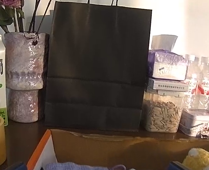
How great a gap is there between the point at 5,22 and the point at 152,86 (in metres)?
0.402

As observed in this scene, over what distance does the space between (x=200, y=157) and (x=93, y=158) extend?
0.178 metres

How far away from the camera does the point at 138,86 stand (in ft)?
1.830

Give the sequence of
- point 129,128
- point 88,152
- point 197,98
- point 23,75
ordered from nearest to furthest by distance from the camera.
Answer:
1. point 88,152
2. point 23,75
3. point 129,128
4. point 197,98

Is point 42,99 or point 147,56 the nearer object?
point 147,56

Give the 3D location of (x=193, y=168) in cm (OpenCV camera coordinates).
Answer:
(12.8, 11.6, 27.9)

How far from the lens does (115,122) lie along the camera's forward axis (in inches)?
22.43

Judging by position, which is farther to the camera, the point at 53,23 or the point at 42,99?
the point at 42,99

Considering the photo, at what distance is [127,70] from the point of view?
1.811 feet

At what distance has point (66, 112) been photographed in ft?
1.829

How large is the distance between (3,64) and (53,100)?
0.516 feet

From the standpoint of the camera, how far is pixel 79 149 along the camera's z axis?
0.357m

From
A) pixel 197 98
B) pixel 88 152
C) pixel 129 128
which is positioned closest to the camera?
pixel 88 152

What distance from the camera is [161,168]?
0.372 metres

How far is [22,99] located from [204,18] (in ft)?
2.012

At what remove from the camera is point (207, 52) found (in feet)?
2.219

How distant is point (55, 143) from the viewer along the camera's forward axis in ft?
1.160

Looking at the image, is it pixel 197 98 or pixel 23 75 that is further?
pixel 197 98

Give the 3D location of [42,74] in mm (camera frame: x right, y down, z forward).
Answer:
(-159, -30, 553)

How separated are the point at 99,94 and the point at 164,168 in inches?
10.15

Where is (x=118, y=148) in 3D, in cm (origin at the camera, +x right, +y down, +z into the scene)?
(2.5, 10.7, 36.1)

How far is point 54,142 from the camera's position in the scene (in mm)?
353

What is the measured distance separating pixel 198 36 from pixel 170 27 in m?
0.107
